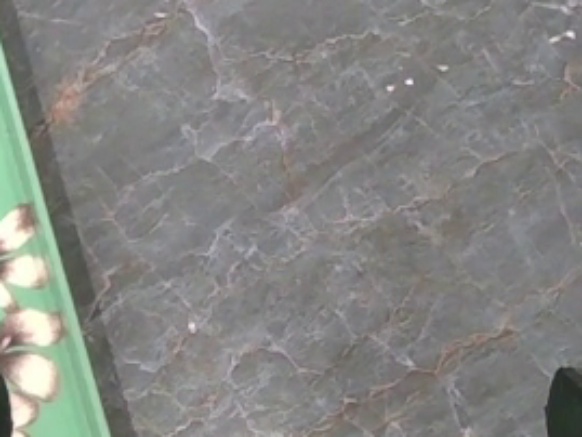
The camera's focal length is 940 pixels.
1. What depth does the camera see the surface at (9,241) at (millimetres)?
Looks like 362 millimetres.
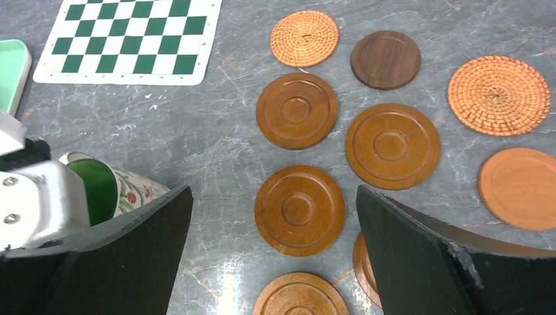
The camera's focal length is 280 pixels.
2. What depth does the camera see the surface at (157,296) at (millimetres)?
Looks like 106 millimetres.
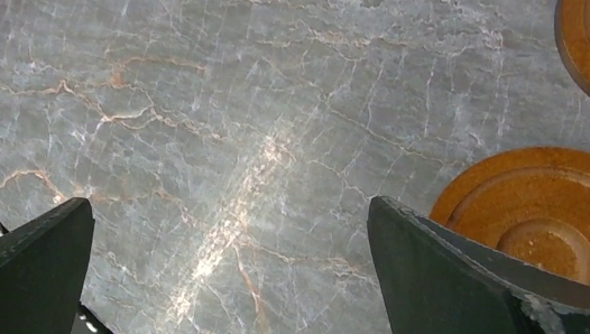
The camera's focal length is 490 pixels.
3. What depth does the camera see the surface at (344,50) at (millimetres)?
Looks like 281 millimetres.
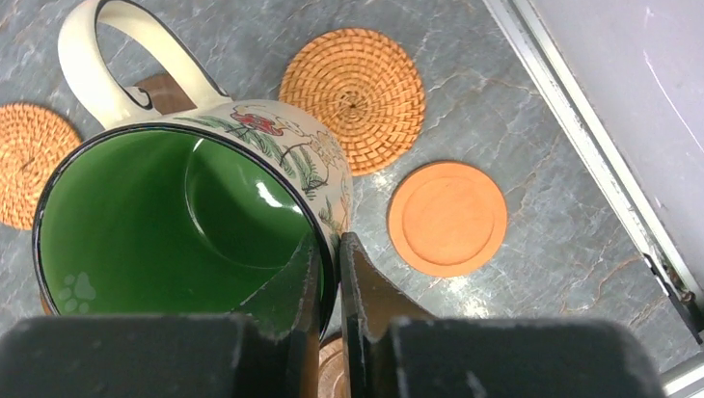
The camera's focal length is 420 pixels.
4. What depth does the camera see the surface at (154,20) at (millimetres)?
Looks like 160 millimetres.
